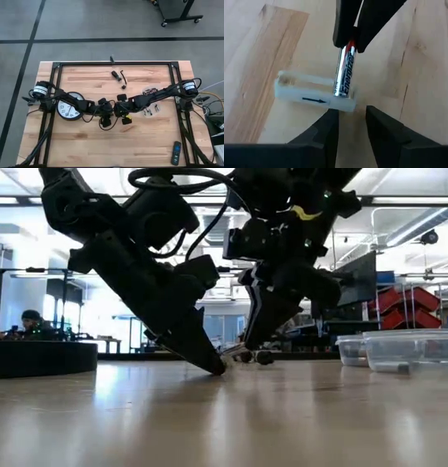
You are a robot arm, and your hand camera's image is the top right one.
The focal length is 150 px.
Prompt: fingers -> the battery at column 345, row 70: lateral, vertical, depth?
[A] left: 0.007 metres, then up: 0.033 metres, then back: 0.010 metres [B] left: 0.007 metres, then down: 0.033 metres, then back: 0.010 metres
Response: [A] left: 0.007 metres, then up: 0.033 metres, then back: 0.010 metres

